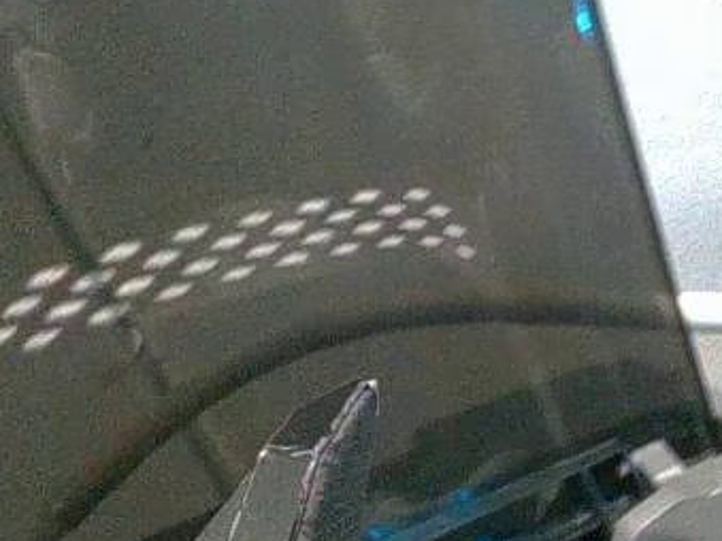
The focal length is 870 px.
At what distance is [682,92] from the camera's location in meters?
0.57

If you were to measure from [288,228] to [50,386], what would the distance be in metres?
0.10

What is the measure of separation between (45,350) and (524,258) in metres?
0.18

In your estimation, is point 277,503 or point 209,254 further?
point 209,254

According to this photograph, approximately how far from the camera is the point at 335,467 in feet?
0.29

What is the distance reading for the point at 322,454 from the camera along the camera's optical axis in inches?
3.51

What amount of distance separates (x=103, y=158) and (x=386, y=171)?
100mm

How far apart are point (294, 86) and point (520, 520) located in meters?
0.20

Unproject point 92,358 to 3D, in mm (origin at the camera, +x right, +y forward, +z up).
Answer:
(-96, 325, -32)

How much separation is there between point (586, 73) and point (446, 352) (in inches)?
4.97

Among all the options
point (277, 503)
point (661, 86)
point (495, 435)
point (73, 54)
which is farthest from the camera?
point (661, 86)

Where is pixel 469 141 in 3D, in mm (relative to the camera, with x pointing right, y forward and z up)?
(43, 338, 50)

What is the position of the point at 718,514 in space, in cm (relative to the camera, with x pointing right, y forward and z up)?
(13.7, 31.7, -9.4)

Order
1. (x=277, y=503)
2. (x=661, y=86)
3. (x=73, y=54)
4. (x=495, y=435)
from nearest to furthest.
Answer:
1. (x=277, y=503)
2. (x=73, y=54)
3. (x=495, y=435)
4. (x=661, y=86)

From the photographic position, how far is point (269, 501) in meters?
0.08

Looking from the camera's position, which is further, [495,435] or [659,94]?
[659,94]

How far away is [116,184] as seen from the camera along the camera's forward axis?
12.38 inches

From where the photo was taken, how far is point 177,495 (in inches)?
13.44

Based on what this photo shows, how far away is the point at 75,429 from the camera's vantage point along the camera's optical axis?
32.9cm

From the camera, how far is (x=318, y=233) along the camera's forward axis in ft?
1.09

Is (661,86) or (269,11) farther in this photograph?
(661,86)

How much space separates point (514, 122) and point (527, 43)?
0.03m

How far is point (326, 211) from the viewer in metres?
0.33
